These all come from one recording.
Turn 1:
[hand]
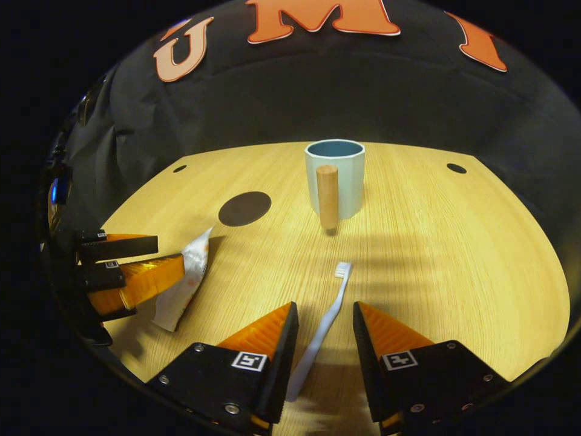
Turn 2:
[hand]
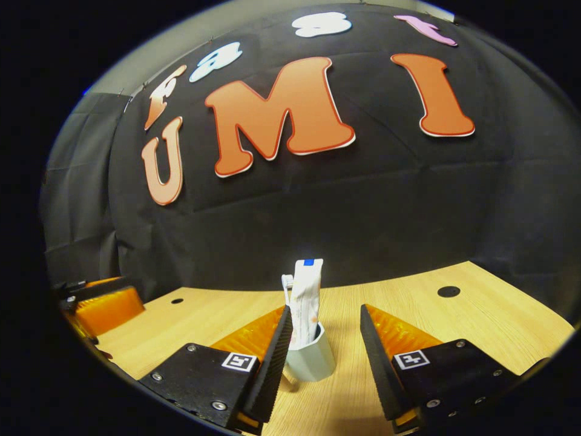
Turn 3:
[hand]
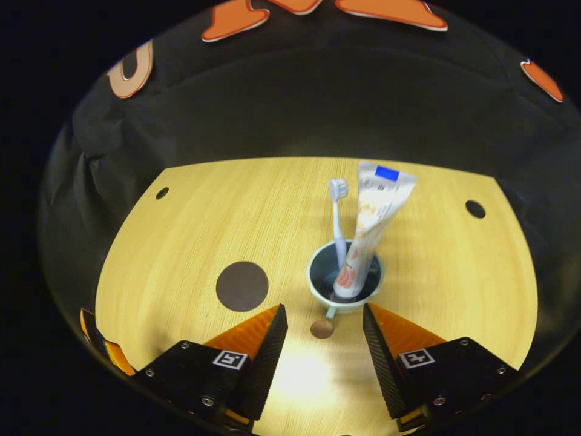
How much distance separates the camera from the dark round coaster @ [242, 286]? 10.6 inches
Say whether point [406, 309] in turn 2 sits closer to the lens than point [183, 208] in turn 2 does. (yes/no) yes
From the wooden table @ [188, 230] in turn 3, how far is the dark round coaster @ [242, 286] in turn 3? 7.5 inches
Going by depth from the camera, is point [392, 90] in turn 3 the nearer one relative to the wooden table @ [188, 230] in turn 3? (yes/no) yes
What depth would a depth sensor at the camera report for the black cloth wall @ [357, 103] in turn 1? 15.1 inches
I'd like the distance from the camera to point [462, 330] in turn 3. 5.6 inches
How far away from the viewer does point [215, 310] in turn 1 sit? 7.2 inches
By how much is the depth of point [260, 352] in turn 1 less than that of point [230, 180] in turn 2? 15.8 inches
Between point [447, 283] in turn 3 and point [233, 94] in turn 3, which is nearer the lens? point [447, 283] in turn 3
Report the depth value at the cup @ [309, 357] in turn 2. 6.2 inches
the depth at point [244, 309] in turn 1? 7.1 inches
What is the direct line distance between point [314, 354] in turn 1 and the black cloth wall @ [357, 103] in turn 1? 21.6 inches
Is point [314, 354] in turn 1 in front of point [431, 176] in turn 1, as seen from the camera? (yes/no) yes
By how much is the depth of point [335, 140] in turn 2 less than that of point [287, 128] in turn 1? 5.4 inches
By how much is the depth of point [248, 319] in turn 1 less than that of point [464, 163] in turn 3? 4.6 inches
